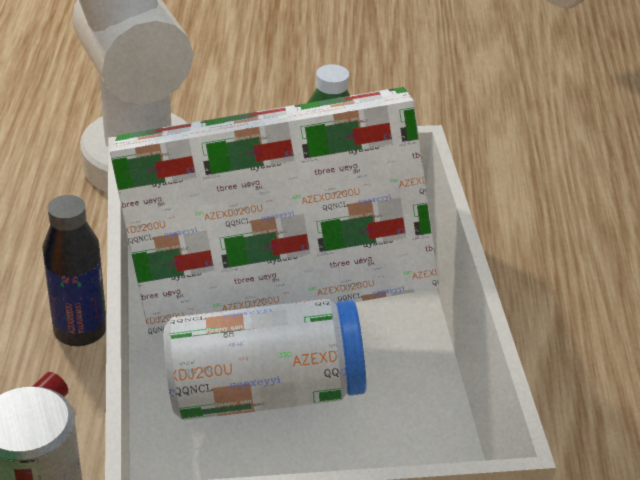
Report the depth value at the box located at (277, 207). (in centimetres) 100.5 centimetres
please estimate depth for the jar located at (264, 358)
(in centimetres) 93.5 centimetres
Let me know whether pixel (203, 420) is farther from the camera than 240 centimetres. No
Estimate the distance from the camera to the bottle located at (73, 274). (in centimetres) 103.3 centimetres
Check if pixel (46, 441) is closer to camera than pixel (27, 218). Yes
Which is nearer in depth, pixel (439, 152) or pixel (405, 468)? Pixel (405, 468)
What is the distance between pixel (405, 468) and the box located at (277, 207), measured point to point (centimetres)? 25.7 centimetres
